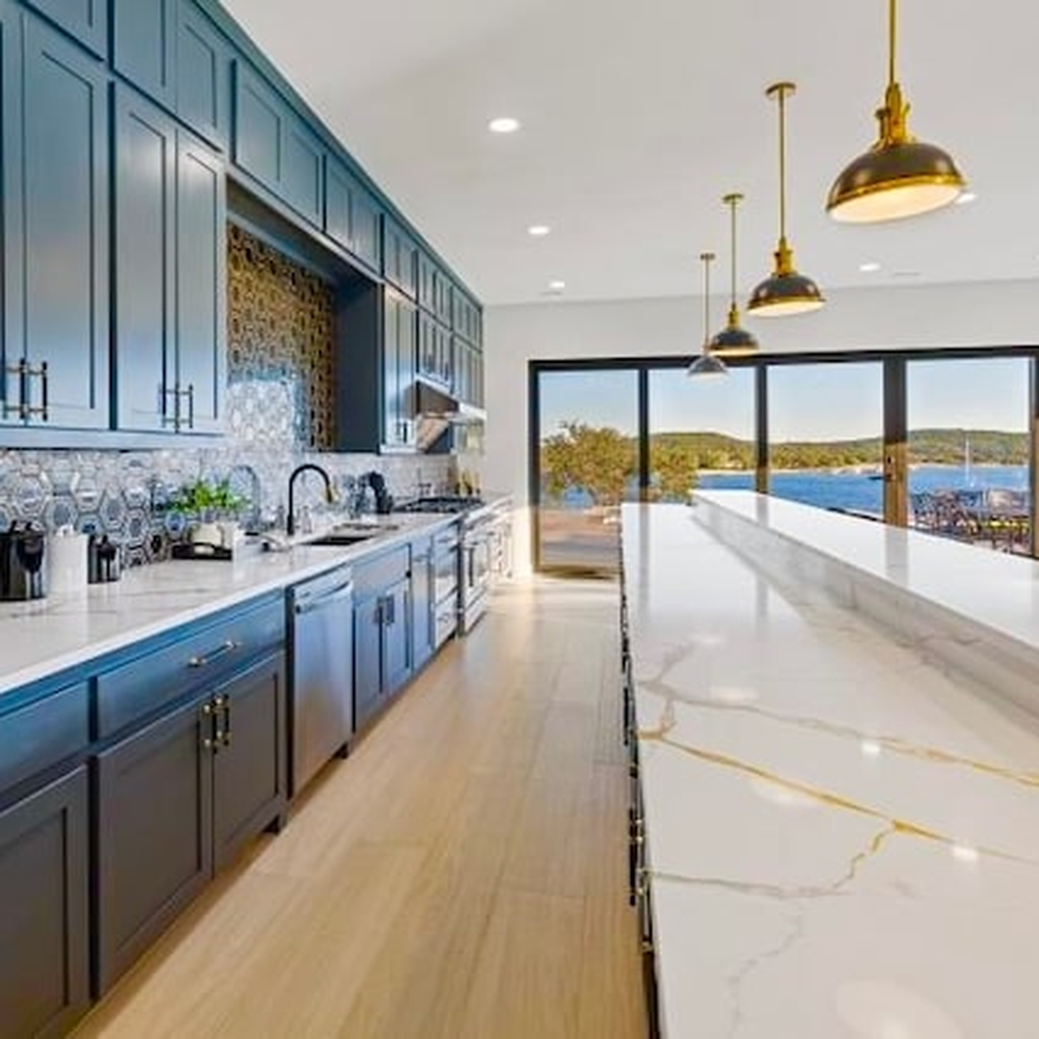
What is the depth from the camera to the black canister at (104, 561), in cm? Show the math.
Edge pixels: (103, 532), (104, 583)
Physical size across the line of sight ≈ 15.2 cm
Size in the image = √((104 − 103)² + (583 − 532)²) = 51 px
Focal length ≈ 870 px
Distance = focal length × physical size ÷ size in the image = 870 × 15.2 ÷ 51 = 259.3 cm
